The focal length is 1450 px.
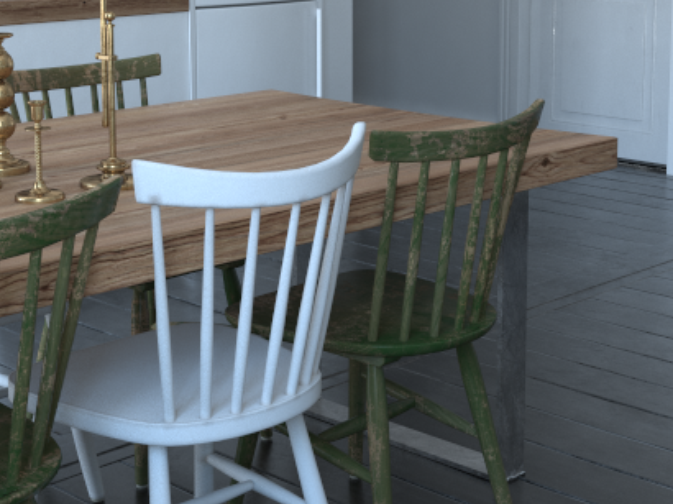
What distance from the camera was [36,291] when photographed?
1.83m

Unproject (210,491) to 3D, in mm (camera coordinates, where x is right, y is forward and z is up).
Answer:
(-227, 2677, -429)

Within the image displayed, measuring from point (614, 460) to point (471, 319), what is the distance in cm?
73

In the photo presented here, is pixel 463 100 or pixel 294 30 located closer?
pixel 294 30

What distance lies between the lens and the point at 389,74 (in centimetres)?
724

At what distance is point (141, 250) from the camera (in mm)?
2048

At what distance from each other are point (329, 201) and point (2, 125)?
706mm

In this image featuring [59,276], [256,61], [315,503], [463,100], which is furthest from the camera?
[463,100]

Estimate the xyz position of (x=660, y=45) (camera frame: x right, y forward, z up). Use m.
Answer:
(1.40, 6.18, 0.89)

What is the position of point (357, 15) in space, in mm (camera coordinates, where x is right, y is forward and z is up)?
(105, 7330, 1212)

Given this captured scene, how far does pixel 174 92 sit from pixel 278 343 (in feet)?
9.03

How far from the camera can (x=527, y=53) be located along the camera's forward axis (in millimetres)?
6663

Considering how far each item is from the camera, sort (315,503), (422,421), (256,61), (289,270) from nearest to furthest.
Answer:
(289,270)
(315,503)
(422,421)
(256,61)

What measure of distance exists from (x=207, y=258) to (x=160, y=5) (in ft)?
9.14

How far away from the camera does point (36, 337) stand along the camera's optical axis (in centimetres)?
400

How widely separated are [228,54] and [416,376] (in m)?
1.67

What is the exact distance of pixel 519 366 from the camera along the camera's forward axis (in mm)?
3013

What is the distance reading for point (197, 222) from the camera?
7.06 ft

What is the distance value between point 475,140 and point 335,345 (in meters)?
0.43

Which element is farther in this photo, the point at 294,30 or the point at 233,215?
the point at 294,30

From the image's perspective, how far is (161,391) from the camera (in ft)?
6.96

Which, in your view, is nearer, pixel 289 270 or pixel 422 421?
pixel 289 270

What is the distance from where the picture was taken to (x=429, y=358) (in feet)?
12.5
